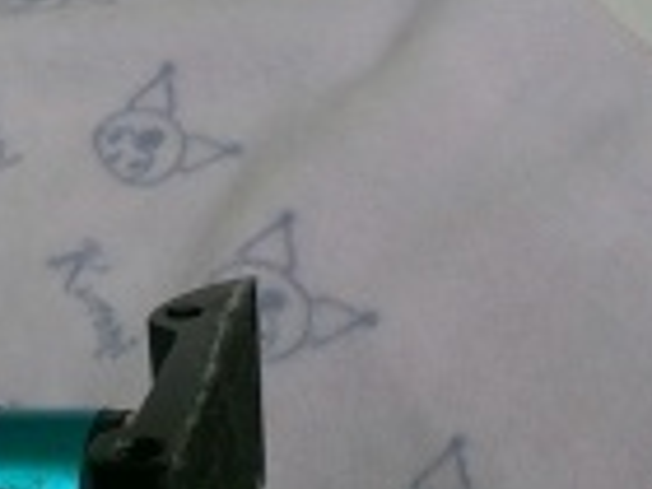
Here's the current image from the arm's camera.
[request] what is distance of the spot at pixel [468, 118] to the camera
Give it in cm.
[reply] About 20.1 cm from the camera.
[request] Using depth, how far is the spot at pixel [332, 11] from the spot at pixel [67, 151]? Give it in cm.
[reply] It comes to 6.2 cm.
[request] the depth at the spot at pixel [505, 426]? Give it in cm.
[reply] About 16.5 cm.
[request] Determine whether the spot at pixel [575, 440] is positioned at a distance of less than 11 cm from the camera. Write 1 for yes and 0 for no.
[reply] 0
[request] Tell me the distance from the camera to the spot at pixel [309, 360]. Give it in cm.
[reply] 17.4 cm or so.
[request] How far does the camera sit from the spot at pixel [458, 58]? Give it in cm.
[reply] Around 20.9 cm.
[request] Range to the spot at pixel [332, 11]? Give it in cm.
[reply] Maybe 21.8 cm.
